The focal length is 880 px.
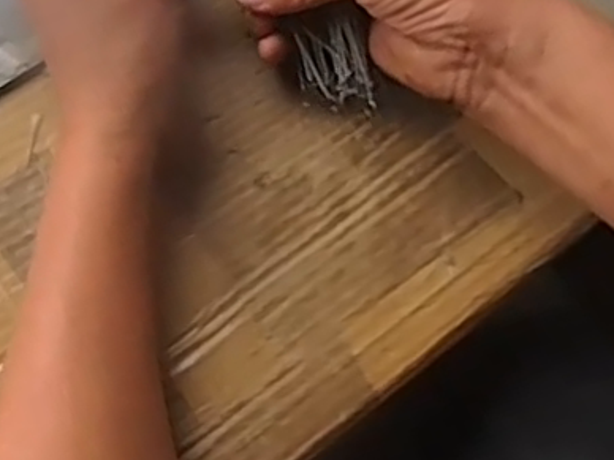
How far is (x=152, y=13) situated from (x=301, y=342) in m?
0.160

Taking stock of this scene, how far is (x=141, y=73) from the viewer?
356 mm

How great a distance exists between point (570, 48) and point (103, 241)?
0.648 feet

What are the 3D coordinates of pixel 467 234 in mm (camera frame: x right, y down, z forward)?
(71, 0, 454)

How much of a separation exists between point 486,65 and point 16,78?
213 mm

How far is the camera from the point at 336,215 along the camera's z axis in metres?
0.435

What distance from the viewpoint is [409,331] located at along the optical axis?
0.429m

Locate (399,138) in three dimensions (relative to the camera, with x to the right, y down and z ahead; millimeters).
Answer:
(43, -46, 459)

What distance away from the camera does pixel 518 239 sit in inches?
17.94

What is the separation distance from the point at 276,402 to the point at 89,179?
12.9cm

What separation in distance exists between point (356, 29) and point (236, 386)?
0.173 metres

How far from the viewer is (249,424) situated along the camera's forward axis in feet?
1.294

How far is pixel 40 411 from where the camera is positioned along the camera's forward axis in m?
0.312

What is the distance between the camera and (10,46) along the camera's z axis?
411 mm

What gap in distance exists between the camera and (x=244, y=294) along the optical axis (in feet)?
1.346

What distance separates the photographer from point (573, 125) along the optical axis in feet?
1.266

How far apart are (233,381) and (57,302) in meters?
0.101

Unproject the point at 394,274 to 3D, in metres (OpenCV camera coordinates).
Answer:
(0.037, 0.019, 0.437)
